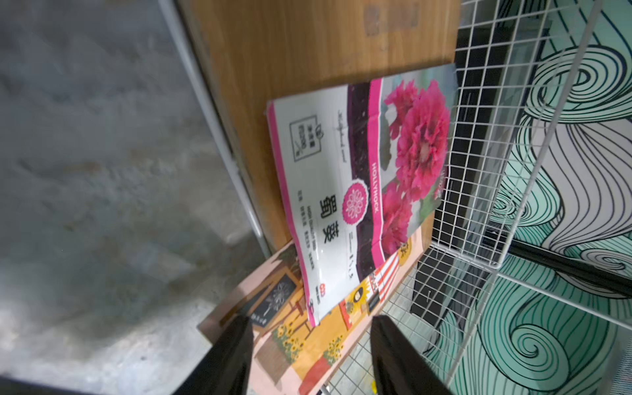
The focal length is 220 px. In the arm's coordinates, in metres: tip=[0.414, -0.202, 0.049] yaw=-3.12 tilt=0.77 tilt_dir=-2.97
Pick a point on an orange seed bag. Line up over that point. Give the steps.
Orange seed bag: pixel (300, 344)
Going straight down, the gripper lands at: (280, 294)
Error right in the image ≈ 0.010 m
Error up in the image ≈ -0.041 m
Image right, in the arm's axes = (cos(yaw), sin(yaw)) = (cos(-3.12), sin(-3.12)) = (-1.000, -0.022)
Image up, in the arm's axes = (-sin(yaw), cos(yaw)) = (0.022, -1.000)
Move = error right × image right + error up × image up = 0.010 × (-1.000, -0.022) + (-0.041) × (0.022, -1.000) = (-0.011, 0.041) m
New position = tip + move = (0.414, -0.202) + (-0.011, 0.041) = (0.403, -0.161) m
Length of the move = √((-0.011)² + 0.041²) = 0.042 m
Lined up already (within 0.02 m)? 0.042 ≥ 0.02, so no
